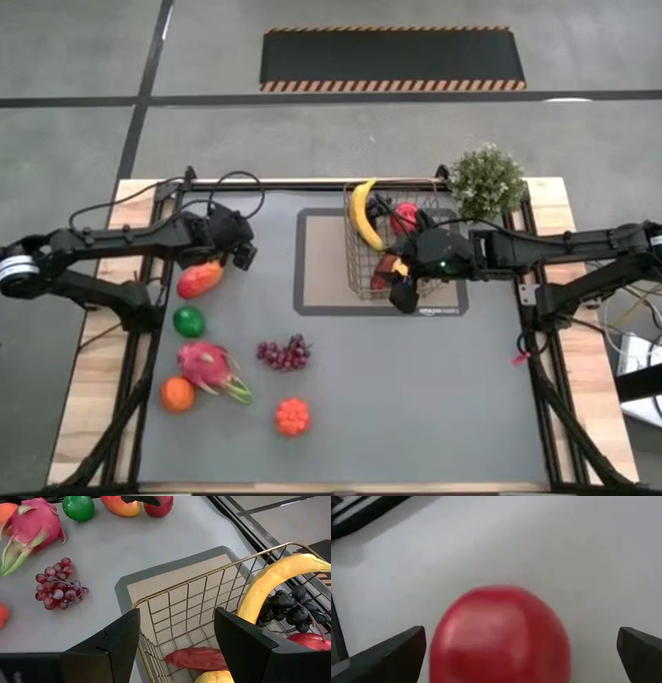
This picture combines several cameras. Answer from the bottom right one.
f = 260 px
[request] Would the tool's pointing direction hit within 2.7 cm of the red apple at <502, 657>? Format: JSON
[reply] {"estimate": true}
